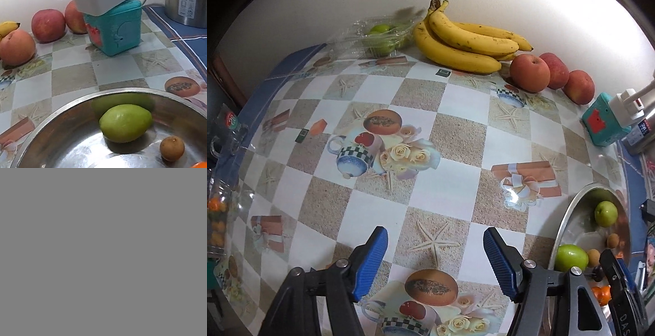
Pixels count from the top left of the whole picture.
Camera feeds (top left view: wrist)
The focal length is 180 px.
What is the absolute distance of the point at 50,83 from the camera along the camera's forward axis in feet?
0.883

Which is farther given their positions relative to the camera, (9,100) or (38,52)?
(38,52)

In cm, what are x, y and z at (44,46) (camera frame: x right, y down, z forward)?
(-12.0, -8.3, 36.3)

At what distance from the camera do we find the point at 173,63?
0.891ft

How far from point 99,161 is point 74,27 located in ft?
0.909

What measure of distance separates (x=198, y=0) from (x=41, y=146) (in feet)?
1.306

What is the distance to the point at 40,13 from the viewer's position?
0.350 m

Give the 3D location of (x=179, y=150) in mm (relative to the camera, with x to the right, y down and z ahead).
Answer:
(76, 61, 156)

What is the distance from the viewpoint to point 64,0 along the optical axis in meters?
0.395

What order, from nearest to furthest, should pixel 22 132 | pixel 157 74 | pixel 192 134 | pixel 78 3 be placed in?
pixel 192 134
pixel 22 132
pixel 78 3
pixel 157 74

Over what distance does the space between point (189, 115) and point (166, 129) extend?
0.106ft

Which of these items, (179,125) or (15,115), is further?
(15,115)

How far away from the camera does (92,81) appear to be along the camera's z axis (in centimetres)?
26.0

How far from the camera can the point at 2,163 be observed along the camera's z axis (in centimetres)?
18.5

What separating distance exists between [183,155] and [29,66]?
0.947 feet

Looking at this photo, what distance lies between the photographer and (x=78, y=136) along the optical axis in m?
0.192

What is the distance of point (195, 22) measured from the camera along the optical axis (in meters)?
0.356
